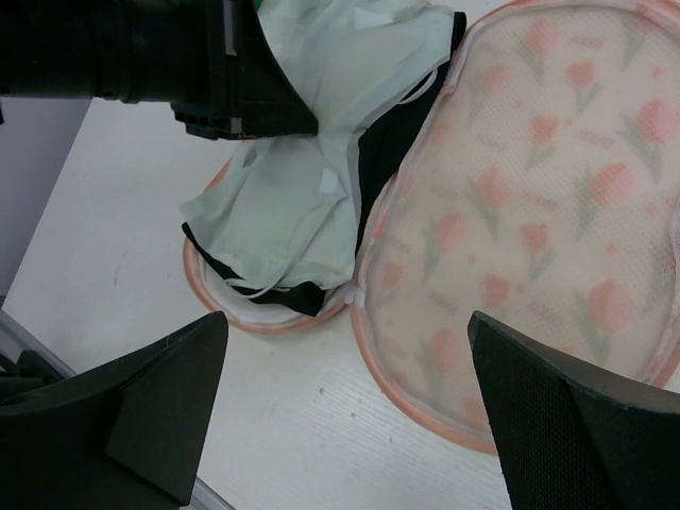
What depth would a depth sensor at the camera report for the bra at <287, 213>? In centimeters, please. 33.5 cm.
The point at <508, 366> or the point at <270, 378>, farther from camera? The point at <270, 378>.
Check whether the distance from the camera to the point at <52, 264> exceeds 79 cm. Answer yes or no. No.
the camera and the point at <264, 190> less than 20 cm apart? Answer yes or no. No.
